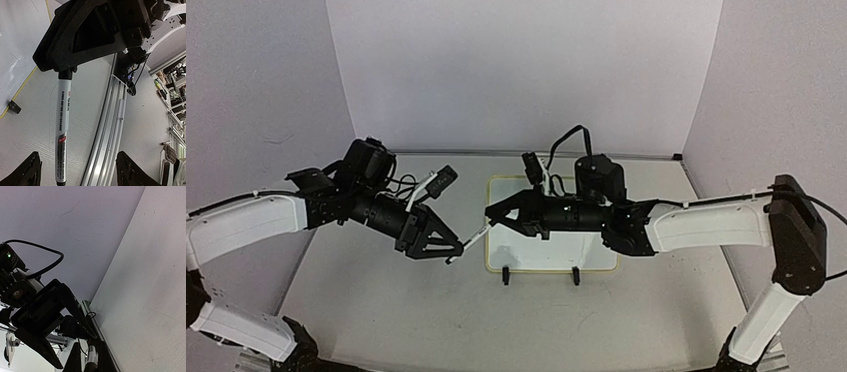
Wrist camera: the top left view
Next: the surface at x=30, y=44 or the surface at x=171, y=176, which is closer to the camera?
the surface at x=30, y=44
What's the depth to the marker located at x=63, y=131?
approx. 95 mm
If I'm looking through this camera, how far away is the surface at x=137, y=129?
approx. 495 mm
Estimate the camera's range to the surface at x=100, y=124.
approx. 394 mm
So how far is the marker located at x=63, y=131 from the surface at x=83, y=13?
approx. 89 mm
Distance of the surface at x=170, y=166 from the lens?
approx. 548 mm
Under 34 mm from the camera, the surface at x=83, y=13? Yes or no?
no
